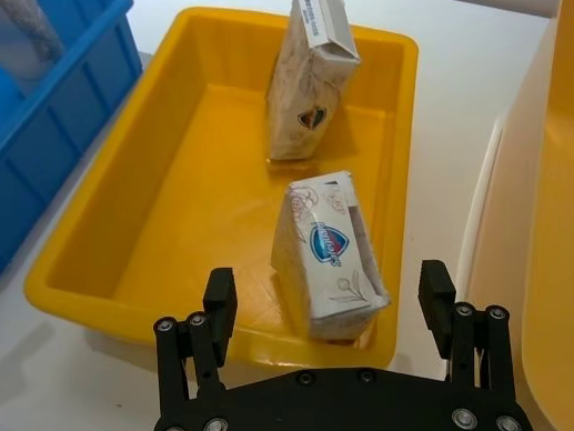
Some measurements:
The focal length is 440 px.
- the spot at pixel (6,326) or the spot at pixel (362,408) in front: the spot at pixel (362,408)
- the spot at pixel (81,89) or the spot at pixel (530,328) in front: the spot at pixel (530,328)
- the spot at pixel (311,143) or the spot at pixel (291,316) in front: the spot at pixel (291,316)
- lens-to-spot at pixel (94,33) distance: 0.317 m
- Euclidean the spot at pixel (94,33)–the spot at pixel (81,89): 0.041 m
